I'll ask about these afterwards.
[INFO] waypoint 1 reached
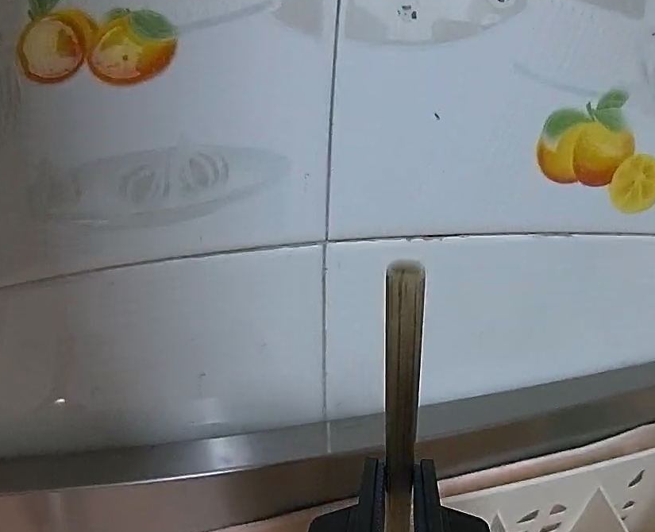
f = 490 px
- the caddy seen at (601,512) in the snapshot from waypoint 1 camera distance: 0.203 m
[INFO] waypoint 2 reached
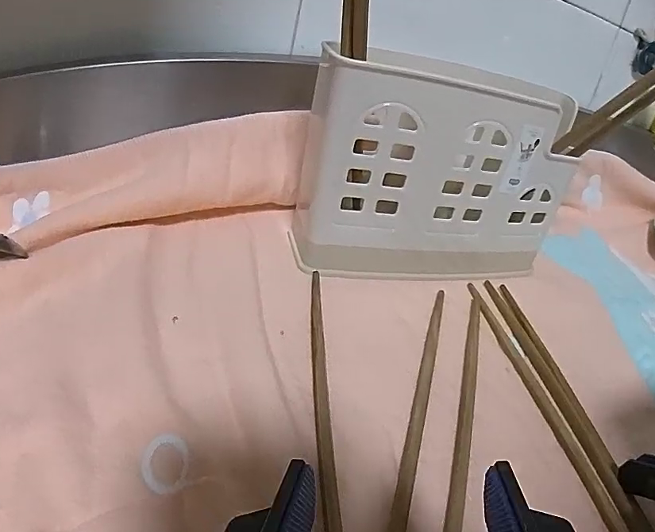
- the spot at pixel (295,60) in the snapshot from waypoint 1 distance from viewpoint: 0.178 m
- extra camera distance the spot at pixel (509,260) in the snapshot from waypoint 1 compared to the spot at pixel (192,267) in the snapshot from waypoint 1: 0.033 m
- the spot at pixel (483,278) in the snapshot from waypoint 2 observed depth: 0.353 m
